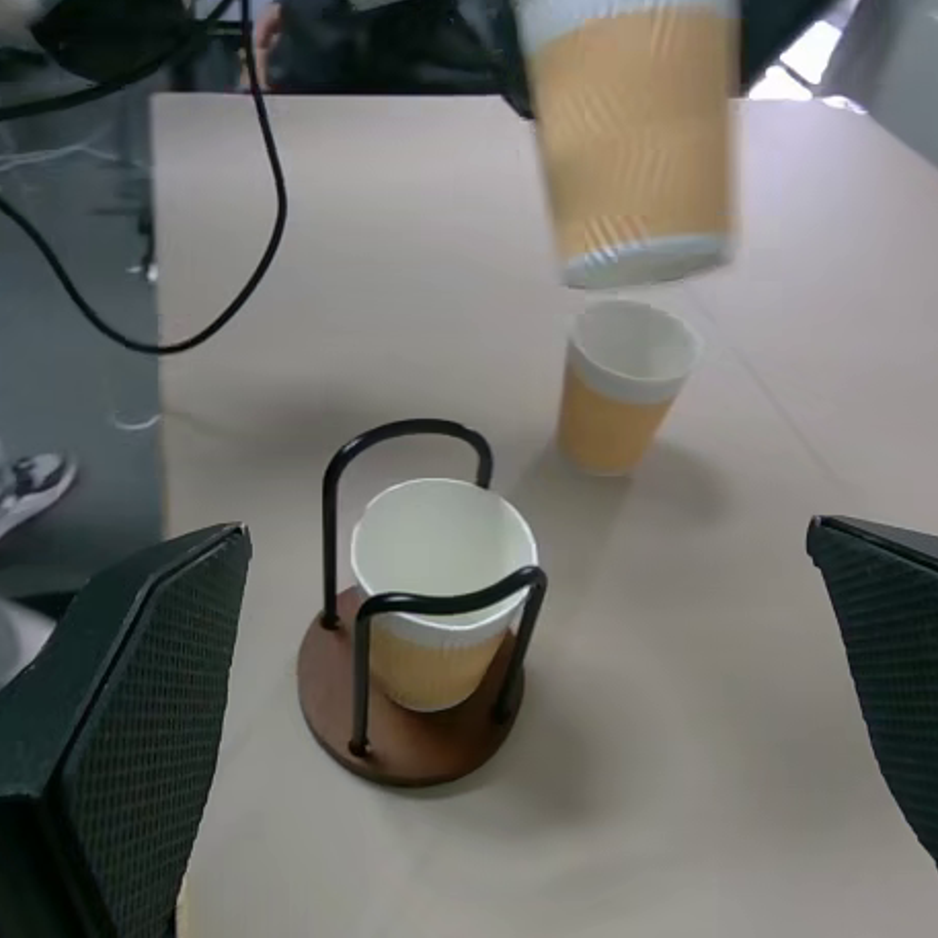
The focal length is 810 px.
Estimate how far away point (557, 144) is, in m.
0.244
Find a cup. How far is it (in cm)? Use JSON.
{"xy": [624, 33], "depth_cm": 22.5}
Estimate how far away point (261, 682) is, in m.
0.364
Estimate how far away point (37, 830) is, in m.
0.058
